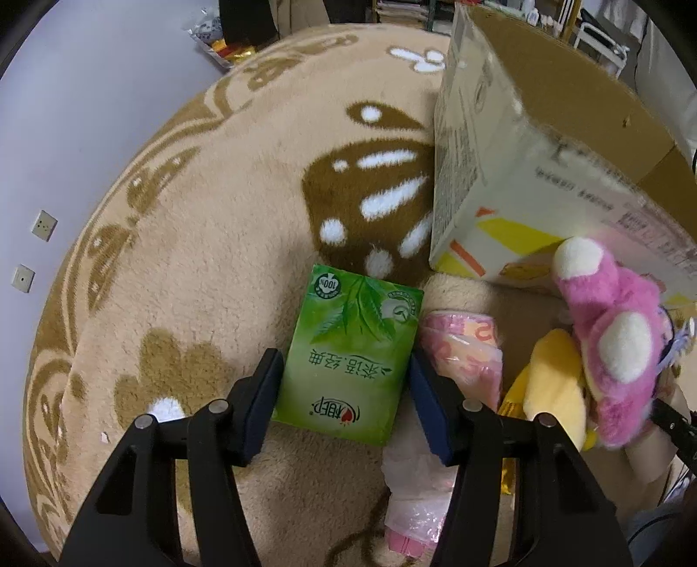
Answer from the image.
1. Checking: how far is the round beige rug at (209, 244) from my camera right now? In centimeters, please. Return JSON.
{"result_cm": 16.2}
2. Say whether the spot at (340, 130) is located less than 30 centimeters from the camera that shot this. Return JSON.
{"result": true}
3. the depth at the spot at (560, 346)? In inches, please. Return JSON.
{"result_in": 3.8}
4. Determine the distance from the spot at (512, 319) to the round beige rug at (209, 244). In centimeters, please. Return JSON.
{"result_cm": 20.1}
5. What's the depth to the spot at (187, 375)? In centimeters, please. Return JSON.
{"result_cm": 13.7}
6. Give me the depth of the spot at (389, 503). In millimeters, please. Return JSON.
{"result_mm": 104}
